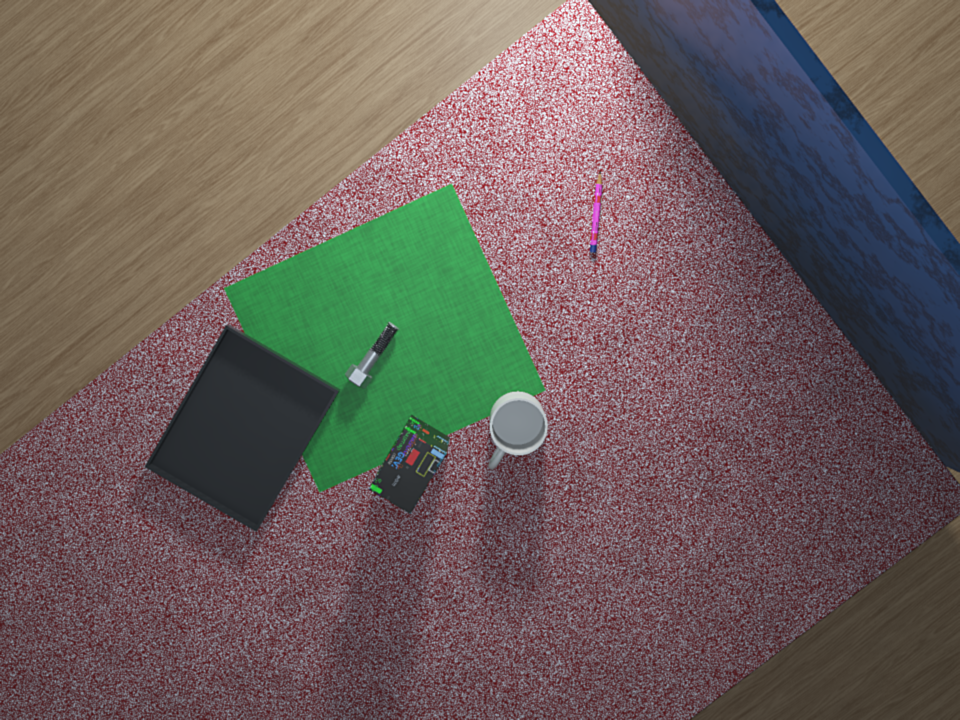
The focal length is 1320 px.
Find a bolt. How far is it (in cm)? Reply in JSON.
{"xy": [371, 358], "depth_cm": 188.1}
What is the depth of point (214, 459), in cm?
191.7
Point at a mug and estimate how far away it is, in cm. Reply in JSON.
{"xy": [516, 425], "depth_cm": 190.9}
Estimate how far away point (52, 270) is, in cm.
254.9
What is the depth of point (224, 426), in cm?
191.3
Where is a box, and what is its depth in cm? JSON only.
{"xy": [410, 464], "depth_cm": 174.7}
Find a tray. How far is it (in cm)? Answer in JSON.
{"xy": [242, 427], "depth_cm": 191.3}
